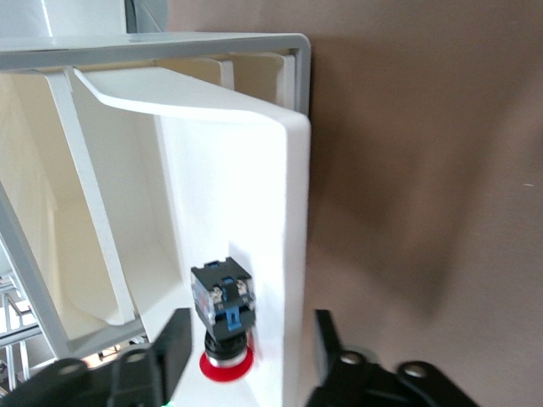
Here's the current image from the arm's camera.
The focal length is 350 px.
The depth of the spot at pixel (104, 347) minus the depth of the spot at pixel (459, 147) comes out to 117 millimetres.
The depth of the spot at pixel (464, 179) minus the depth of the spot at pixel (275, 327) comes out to 50 millimetres.
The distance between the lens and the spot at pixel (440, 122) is 244 millimetres.
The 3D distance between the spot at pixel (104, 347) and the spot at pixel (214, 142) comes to 266 millimetres.
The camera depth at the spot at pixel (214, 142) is 222 millimetres.
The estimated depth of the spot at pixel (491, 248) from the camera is 231 millimetres.
